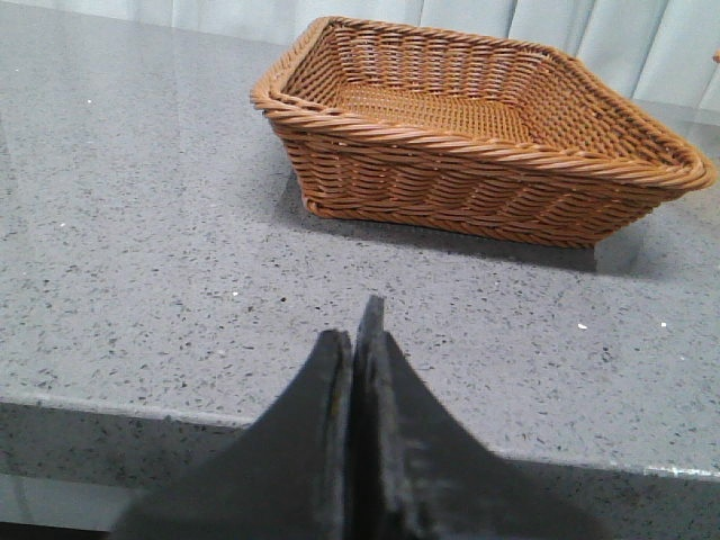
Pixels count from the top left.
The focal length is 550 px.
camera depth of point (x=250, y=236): 29 cm
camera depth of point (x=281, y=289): 25 cm
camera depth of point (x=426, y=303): 26 cm
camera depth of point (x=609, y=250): 33 cm
